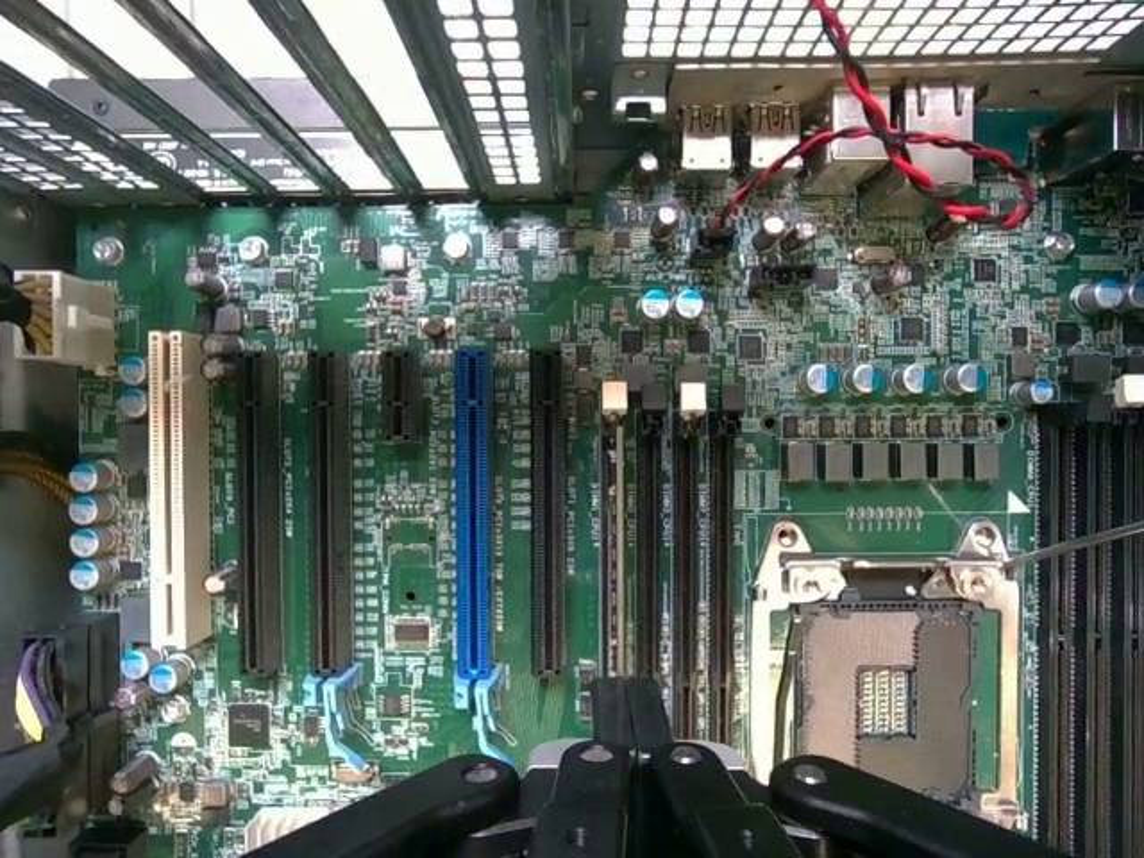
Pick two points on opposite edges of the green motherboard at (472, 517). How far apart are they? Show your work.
True size ≈ 26.3 cm
Endpoints: (119, 528), (1037, 500)
Apparent size = √((1037 − 119)² + (528 − 500)²) = 918 px
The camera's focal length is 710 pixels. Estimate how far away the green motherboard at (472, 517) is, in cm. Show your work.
Distance from the camera = focal length × true size / apparent size = 710 × 26.3 / 918 = 20.3 cm
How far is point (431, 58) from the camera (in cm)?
12.2
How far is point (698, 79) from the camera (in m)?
0.168
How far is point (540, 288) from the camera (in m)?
0.200
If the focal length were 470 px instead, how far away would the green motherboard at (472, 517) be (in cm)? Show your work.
Distance from the camera = focal length × true size / apparent size = 470 × 26.3 / 918 = 13.5 cm
